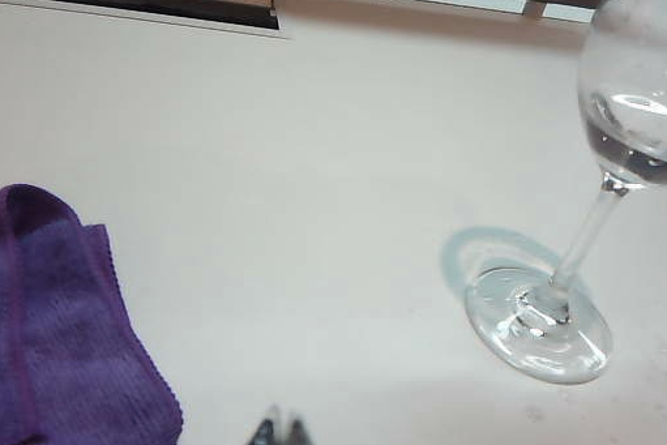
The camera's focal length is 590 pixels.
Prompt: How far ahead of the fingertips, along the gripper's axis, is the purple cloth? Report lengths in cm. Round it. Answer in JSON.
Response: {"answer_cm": 9}

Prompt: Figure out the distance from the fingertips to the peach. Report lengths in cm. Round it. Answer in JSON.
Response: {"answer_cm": null}

